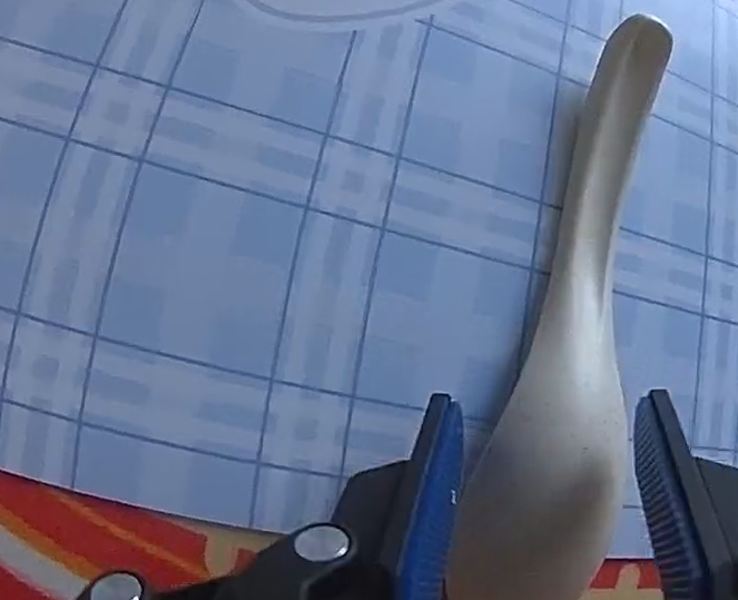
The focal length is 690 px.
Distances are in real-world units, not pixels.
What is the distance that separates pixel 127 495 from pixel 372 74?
10.1 cm

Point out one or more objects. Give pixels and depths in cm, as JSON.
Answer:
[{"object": "cream spoon", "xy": [566, 336], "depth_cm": 13.9}]

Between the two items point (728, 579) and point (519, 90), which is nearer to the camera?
point (728, 579)

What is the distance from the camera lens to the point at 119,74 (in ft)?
0.427

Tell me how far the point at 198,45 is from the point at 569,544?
128mm

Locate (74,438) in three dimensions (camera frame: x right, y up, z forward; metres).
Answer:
(-0.057, -0.026, 0.120)

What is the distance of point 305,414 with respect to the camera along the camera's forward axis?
0.436ft

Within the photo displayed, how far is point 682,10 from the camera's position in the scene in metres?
0.176

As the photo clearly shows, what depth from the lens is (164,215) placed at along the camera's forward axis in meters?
0.130

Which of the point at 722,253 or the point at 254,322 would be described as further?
the point at 722,253

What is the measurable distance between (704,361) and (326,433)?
98 millimetres

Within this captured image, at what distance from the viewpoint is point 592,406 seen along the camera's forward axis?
0.431ft

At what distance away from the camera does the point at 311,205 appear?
0.454ft

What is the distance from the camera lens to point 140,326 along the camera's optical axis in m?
0.126

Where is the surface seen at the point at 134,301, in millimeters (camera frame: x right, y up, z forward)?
(-46, -1, 127)

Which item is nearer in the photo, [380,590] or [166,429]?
[380,590]

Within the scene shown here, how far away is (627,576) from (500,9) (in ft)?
0.468

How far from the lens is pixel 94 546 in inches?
4.66
